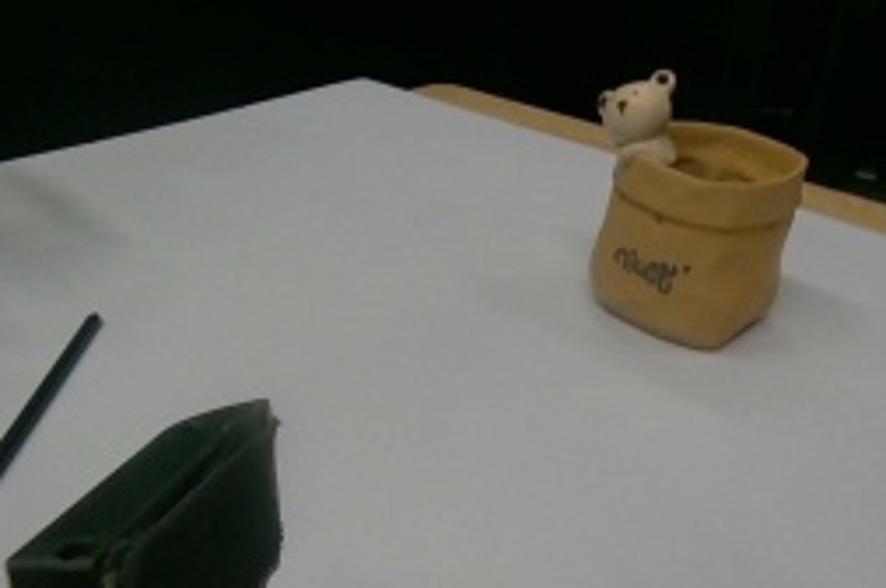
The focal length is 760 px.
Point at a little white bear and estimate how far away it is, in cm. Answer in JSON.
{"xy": [639, 103], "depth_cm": 30.1}
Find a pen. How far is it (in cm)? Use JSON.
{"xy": [22, 425], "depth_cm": 28.8}
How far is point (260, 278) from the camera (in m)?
0.39
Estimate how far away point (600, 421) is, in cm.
29.7
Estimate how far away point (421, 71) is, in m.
1.51
